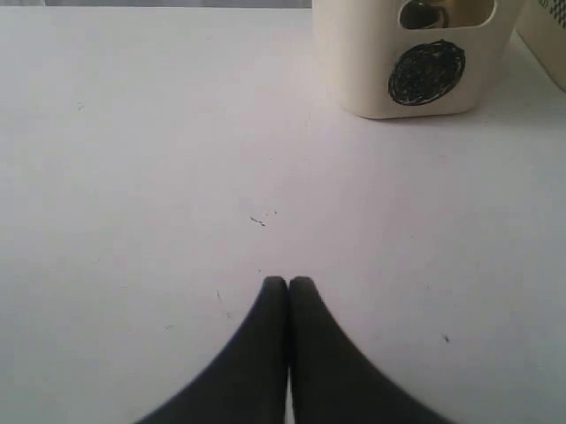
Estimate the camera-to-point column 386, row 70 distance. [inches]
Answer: 15.2 inches.
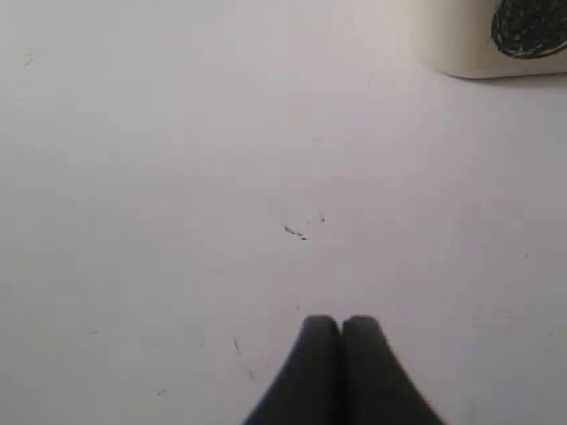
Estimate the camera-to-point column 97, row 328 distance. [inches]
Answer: 11.0 inches.
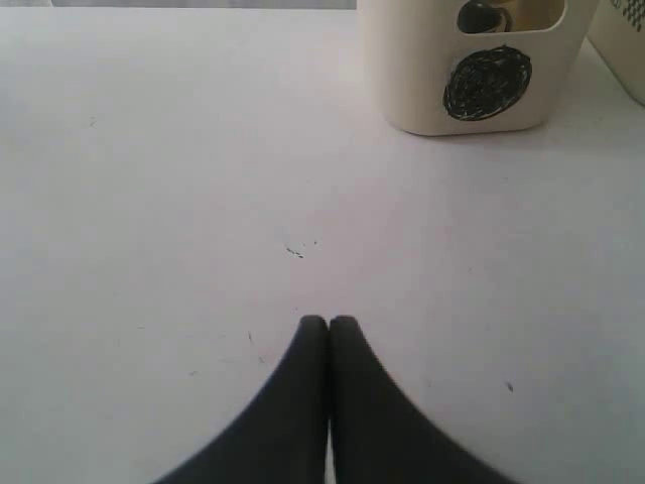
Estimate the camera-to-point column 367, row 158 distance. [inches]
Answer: 15.4 inches.
